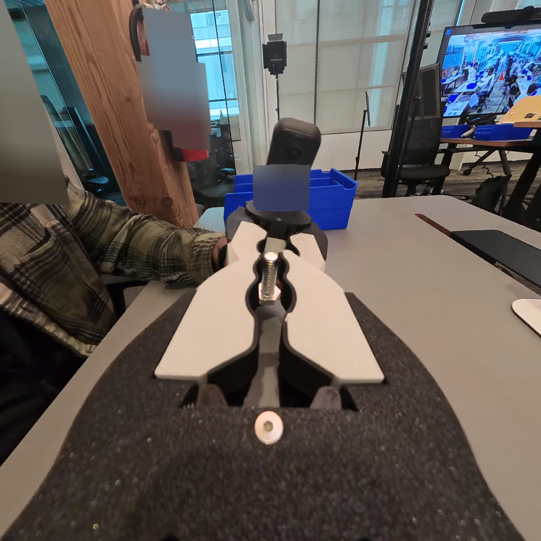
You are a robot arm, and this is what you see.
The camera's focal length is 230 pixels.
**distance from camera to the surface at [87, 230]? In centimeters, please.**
35.8

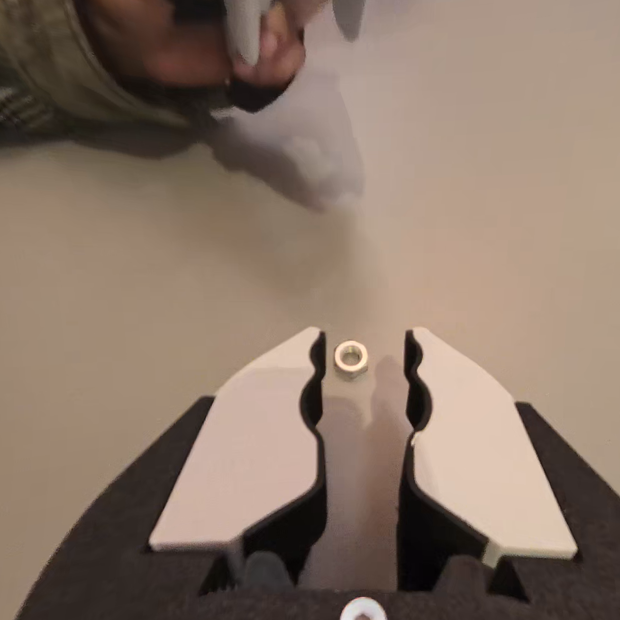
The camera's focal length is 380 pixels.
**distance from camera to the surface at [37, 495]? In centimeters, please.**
17.8

